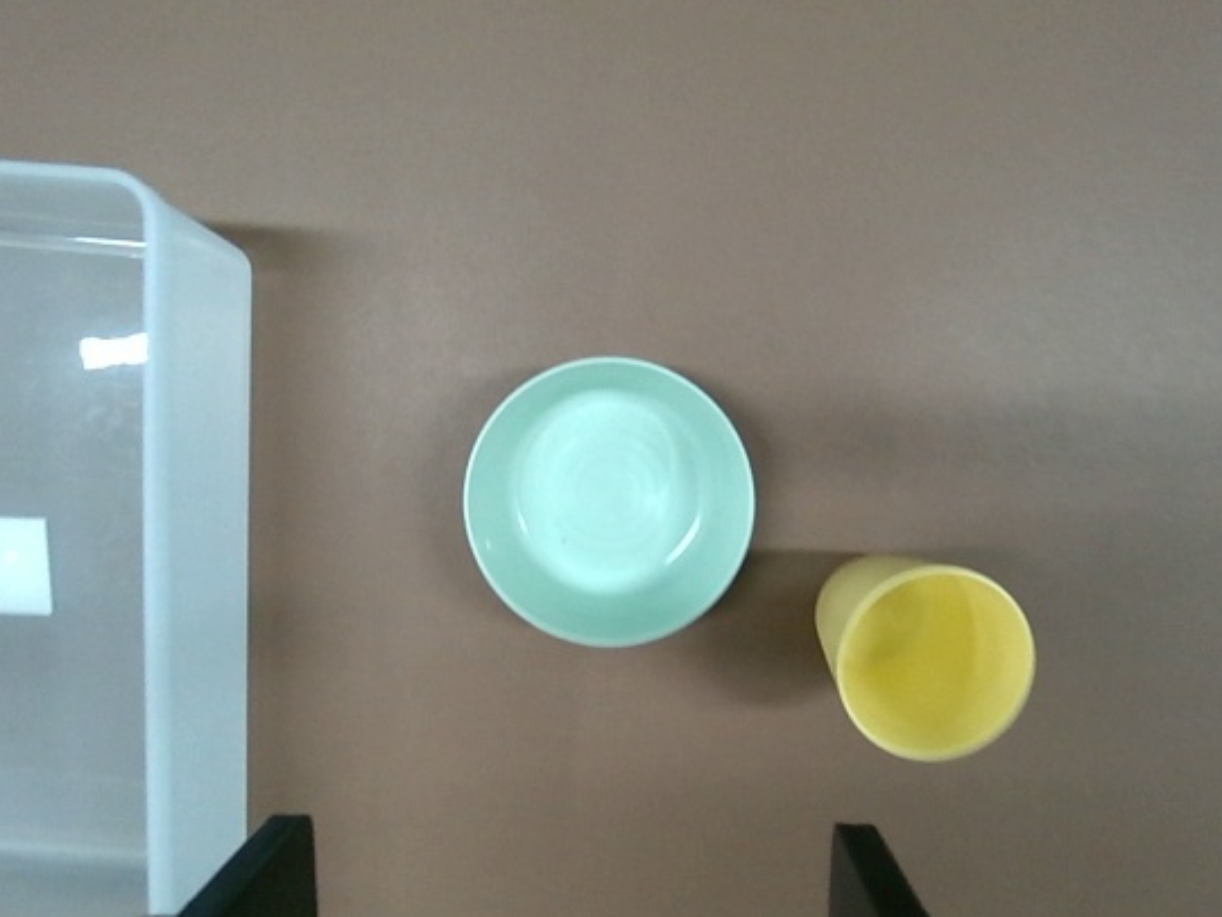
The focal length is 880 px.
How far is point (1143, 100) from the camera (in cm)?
37.9
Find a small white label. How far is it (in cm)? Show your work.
Position in the image: (5, 551)
Edge pixels: (10, 517), (10, 614)
Size in the image = 614 − 517 = 97 px
True size ≈ 4.6 cm
Depth = focal length × true size ÷ size in the image = 880 × 4.6 ÷ 97 = 41.7 cm
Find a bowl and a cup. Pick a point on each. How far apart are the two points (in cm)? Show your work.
Bowl: at (609, 474), depth ≈ 39.8 cm
Cup: at (926, 641), depth ≈ 40.2 cm
Offset across the image ≈ 16.4 cm
Depth offset = 40.2 − 39.8 = 0.4 cm
Total distance = √(offset across the image² + depth offset²) = √(16.4² + 0.4²) = 16.4 cm
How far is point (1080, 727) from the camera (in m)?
0.424
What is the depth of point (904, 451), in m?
0.402
